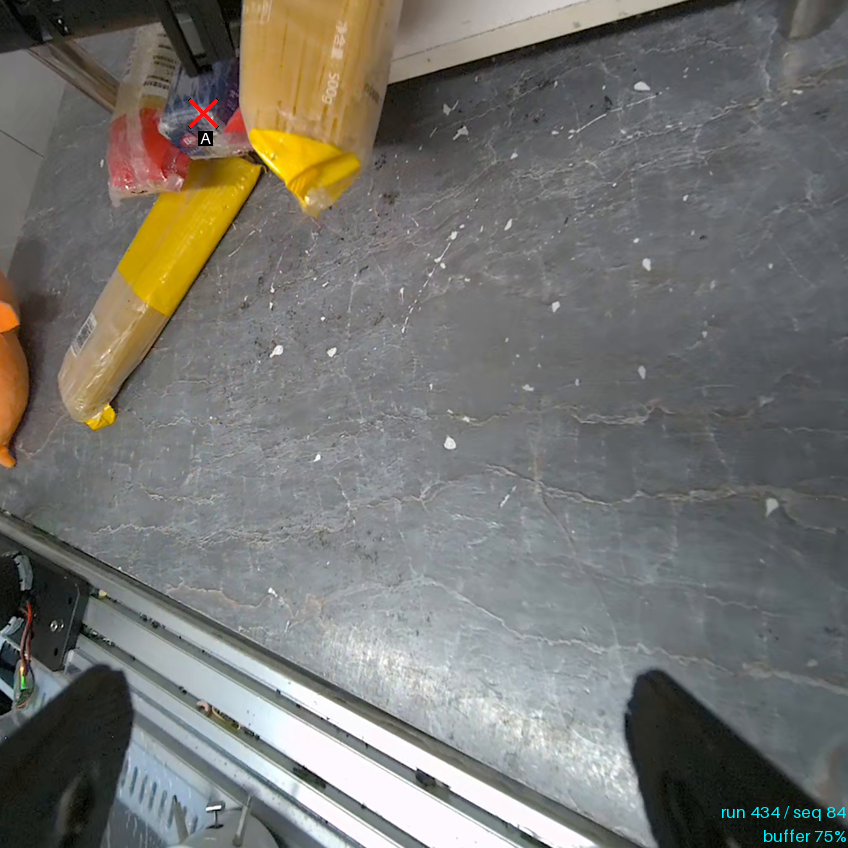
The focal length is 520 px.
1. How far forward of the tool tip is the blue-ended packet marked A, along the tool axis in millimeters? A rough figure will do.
309
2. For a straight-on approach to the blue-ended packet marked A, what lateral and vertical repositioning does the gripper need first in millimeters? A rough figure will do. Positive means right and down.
-107, -89
